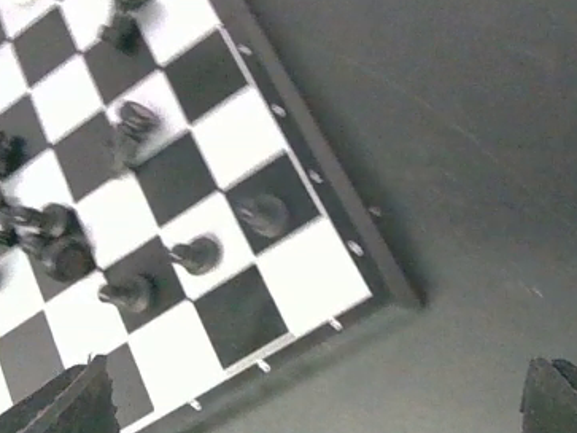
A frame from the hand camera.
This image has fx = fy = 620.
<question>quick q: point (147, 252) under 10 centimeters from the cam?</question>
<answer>no</answer>
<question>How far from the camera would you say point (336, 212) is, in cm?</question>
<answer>The distance from the camera to point (336, 212) is 23.2 centimeters.</answer>
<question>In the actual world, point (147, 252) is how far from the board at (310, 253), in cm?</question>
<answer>The board at (310, 253) lies at a distance from point (147, 252) of about 7.0 centimeters.</answer>
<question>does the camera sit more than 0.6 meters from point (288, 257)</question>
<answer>no</answer>
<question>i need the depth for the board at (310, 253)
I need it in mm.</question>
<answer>The board at (310, 253) appears at a camera distance of 233 millimeters.</answer>
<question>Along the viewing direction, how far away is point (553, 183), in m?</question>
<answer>Point (553, 183) appears at a camera distance of 0.222 meters.</answer>
